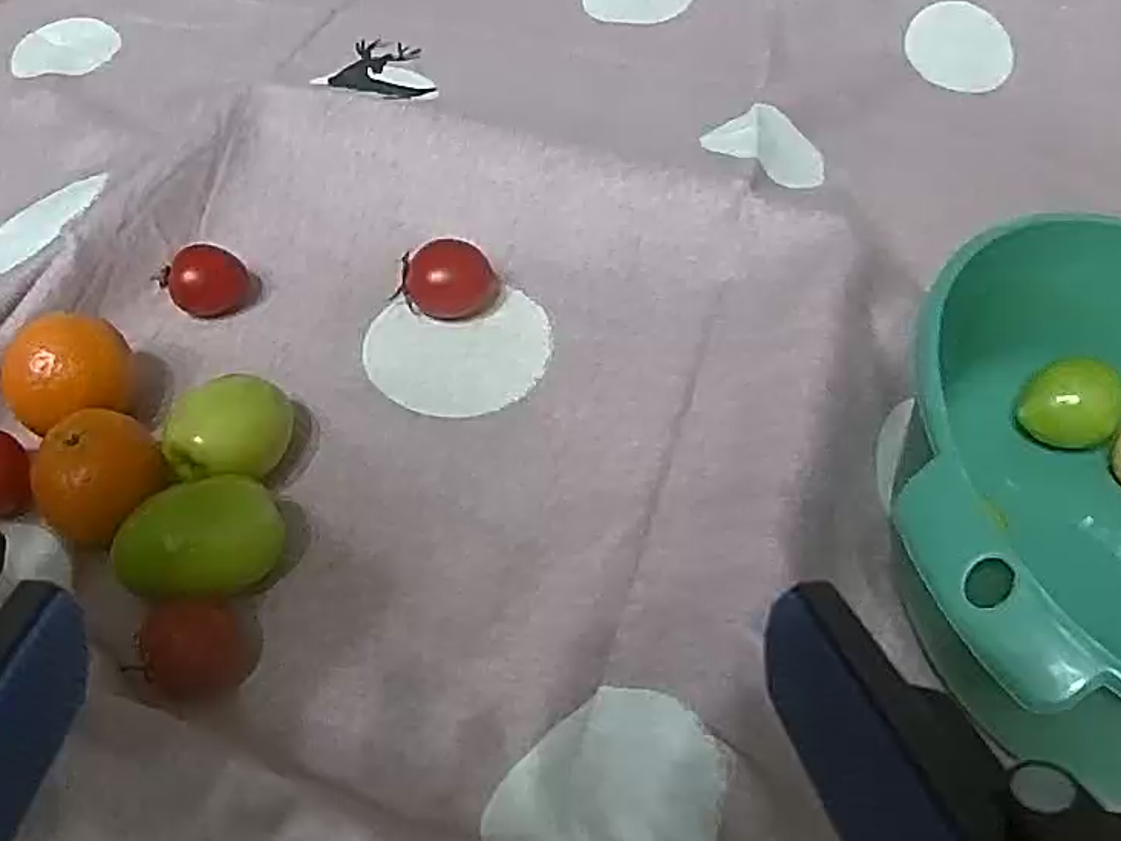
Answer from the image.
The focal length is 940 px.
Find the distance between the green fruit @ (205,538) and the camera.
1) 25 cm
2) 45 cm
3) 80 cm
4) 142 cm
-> 1
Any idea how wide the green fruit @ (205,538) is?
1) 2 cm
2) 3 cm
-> 2
